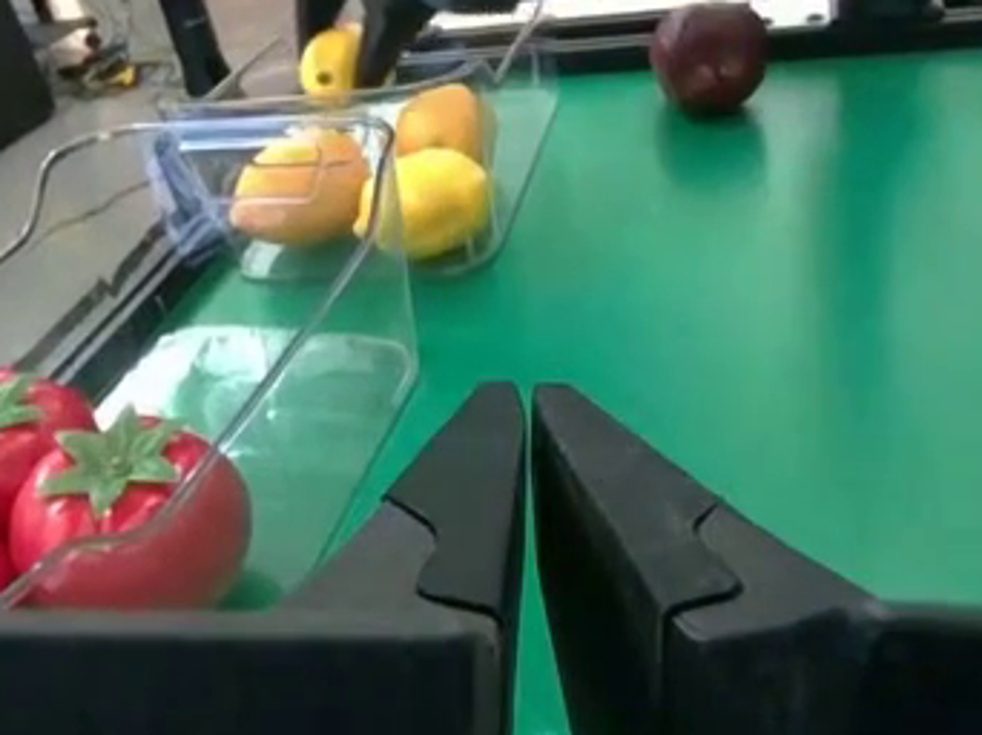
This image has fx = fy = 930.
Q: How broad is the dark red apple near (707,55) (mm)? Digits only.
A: 64
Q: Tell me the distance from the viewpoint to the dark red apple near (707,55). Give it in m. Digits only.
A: 0.526
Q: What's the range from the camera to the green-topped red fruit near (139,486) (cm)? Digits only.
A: 27.6
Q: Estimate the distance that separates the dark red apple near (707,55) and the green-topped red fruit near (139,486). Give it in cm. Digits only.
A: 39.3
